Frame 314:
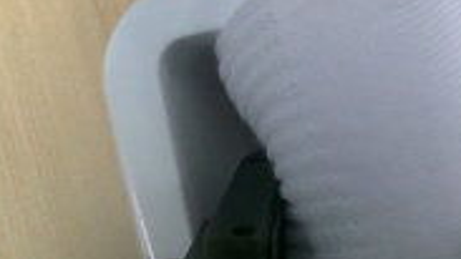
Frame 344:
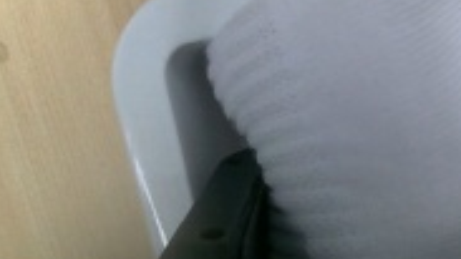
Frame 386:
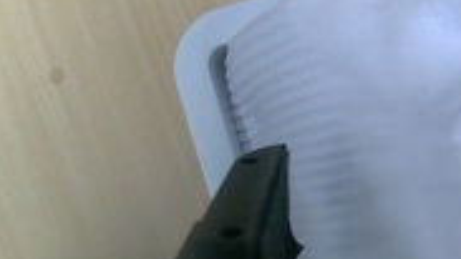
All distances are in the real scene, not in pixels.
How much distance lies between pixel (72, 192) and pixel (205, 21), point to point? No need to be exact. 129 millimeters
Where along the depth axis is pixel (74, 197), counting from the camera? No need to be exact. 244 millimeters
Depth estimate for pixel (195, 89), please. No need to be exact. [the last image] 145 millimeters
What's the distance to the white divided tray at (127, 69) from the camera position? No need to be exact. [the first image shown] 90 millimeters
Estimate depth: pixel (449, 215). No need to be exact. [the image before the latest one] 77 millimeters
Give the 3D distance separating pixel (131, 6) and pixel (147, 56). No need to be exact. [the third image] 20 millimeters
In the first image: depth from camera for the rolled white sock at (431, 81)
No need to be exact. 73 millimeters
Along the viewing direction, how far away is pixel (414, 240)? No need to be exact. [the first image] 75 millimeters
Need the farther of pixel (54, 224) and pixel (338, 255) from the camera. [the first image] Pixel (54, 224)
